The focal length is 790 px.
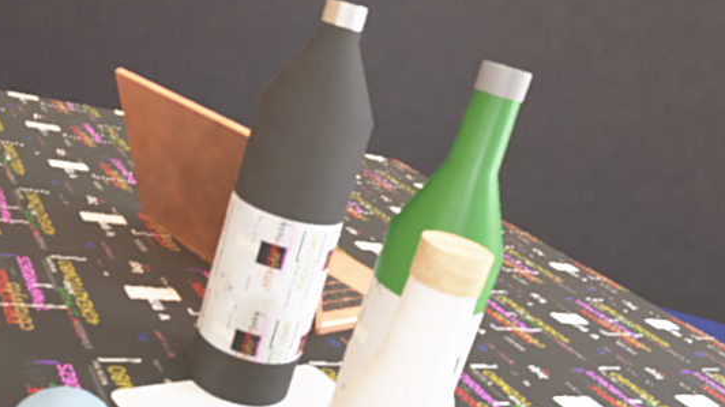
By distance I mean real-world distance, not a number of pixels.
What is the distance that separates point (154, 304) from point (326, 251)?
0.726 feet

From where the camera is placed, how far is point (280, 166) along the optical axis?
55.9 centimetres

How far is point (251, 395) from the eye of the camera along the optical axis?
604mm

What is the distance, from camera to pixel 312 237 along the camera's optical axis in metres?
0.578

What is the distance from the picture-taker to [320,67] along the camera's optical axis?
1.832 feet

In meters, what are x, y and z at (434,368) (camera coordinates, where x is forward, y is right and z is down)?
(0.331, 0.029, 0.068)

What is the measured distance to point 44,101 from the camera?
1374mm

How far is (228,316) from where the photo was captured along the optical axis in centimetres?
59.0

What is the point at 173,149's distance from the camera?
2.694 feet

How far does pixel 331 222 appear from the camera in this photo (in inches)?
23.05

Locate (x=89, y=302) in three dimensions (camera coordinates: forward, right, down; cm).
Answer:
(68.6, -24.5, 8.9)

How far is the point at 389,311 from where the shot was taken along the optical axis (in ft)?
1.655

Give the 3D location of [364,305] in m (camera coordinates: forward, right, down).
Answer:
(0.527, 0.001, 0.068)
